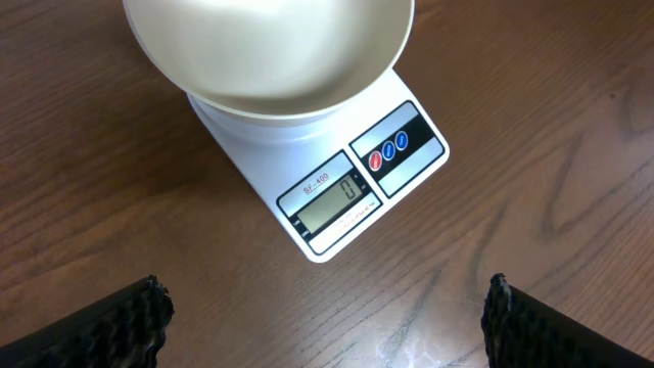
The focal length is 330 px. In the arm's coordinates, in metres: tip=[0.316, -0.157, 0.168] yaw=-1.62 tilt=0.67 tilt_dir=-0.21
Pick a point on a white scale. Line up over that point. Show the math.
White scale: pixel (332, 169)
Where the gripper would land: (299, 270)
Error right in the image: about 0.022 m
Error up in the image: about 0.078 m
Image right, in the arm's axes = (cos(yaw), sin(yaw)) = (cos(-1.62), sin(-1.62)) = (-0.049, -0.999)
Image up, in the arm's axes = (-sin(yaw), cos(yaw)) = (0.999, -0.049)
Move = error right * image right + error up * image up = 0.022 * (-0.049, -0.999) + 0.078 * (0.999, -0.049) = (0.077, -0.026) m
Goal = tip + move = (0.316, -0.157) + (0.077, -0.026) = (0.393, -0.183) m
Length of the move = sqrt(0.077^2 + (-0.026)^2) = 0.081 m
Lined up before the move (within 0.02 m)? 0.081 >= 0.02, so no
